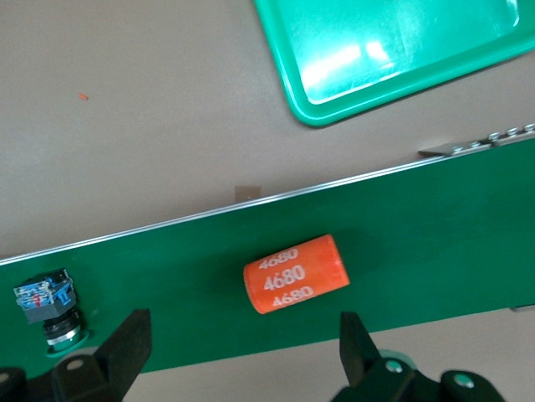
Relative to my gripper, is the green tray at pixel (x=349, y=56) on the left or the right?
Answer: Right.
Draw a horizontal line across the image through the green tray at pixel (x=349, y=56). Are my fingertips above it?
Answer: No.
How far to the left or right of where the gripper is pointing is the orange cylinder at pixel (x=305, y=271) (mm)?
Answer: 34 mm right.
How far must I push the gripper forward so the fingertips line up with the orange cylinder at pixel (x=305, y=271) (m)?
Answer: 0.04 m.
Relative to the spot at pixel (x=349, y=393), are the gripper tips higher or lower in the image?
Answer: Higher.
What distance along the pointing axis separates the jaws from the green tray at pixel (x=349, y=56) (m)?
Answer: 0.18 m.
